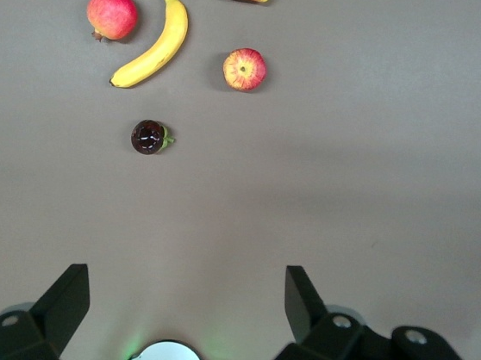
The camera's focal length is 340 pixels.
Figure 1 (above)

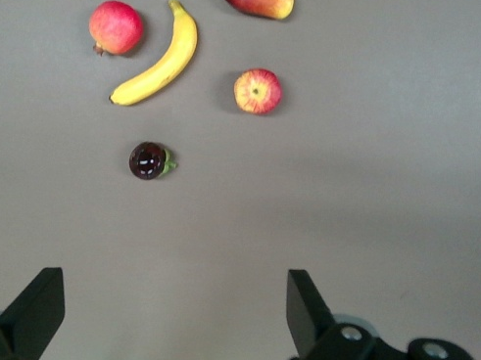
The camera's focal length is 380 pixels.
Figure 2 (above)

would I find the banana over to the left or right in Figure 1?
Left.

